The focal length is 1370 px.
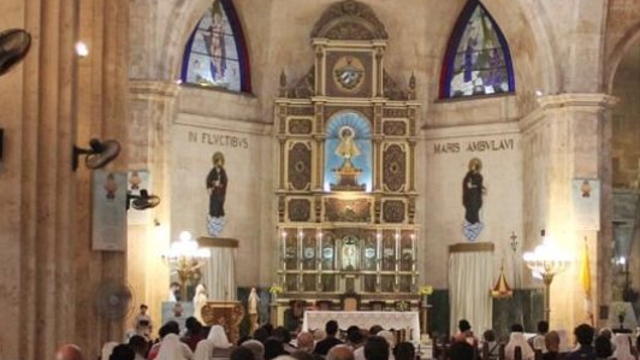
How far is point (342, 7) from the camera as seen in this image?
33345 millimetres

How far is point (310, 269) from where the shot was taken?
32.3 metres

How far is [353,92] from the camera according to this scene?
3311cm

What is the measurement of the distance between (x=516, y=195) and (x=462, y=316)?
3.20 meters

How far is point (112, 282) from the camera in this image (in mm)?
17374

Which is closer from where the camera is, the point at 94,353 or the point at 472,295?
the point at 94,353

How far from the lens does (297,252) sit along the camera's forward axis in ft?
106

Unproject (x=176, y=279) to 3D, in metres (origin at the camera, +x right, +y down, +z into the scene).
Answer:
(-3.01, 2.10, 28.96)

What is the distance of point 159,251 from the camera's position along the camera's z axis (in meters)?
27.6

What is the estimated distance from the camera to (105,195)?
54.3ft

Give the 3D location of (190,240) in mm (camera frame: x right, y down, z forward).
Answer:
(-2770, 1294, 29642)

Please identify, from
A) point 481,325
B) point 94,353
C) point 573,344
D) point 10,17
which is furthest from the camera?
point 481,325

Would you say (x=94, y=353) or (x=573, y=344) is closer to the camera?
(x=94, y=353)

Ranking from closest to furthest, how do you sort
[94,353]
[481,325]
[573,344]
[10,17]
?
[10,17] → [94,353] → [573,344] → [481,325]

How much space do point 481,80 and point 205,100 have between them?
21.7 feet

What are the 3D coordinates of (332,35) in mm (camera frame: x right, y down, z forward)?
(310, -3474, 33212)

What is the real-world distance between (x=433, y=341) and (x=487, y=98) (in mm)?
7887

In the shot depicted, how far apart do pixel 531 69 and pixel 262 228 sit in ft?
25.2

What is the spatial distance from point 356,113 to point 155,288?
26.6 feet

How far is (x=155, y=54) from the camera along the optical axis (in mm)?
27445

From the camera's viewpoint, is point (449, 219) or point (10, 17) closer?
point (10, 17)

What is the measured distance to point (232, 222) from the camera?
106 ft

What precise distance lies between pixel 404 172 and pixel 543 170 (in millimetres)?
4922
